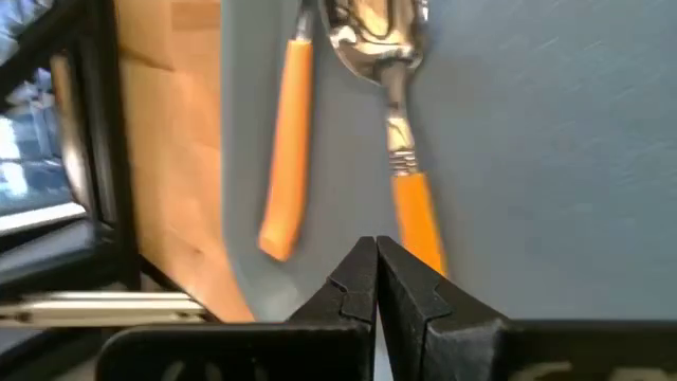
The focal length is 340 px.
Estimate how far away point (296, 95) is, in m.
0.161
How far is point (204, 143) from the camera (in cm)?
23.4
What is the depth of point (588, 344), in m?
0.035
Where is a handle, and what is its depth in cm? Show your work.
Position in the image: (286, 206)
Endpoints: (276, 258), (307, 40)
Size in the image = √((307 - 276)² + (258 - 40)²) = 220 px
Physical size ≈ 11.3 cm
Distance = focal length × physical size / size in the image = 340 × 11.3 / 220 = 17.5 cm
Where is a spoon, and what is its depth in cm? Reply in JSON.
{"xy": [374, 26], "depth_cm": 13.5}
